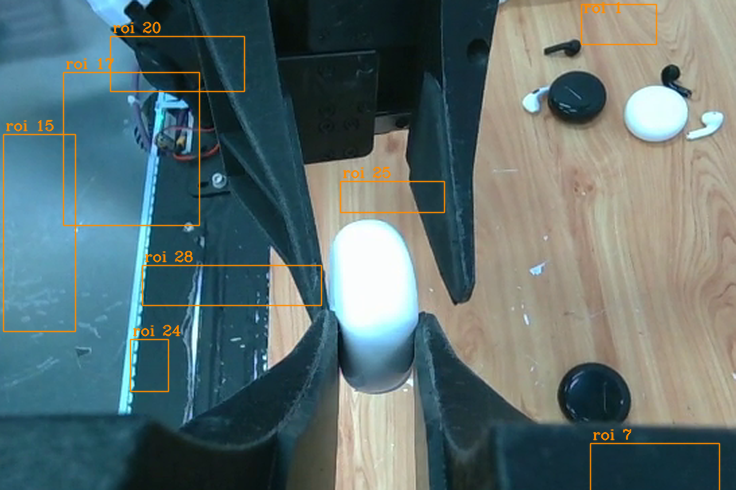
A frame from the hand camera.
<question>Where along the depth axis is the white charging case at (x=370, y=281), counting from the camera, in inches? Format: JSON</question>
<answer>{"estimate_in": 5.2}</answer>
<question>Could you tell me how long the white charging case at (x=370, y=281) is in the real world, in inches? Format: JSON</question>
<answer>{"estimate_in": 1.8}</answer>
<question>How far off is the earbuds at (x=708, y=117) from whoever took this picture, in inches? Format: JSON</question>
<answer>{"estimate_in": 17.1}</answer>
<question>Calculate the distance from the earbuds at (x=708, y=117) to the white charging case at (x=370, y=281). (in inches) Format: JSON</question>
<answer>{"estimate_in": 16.5}</answer>
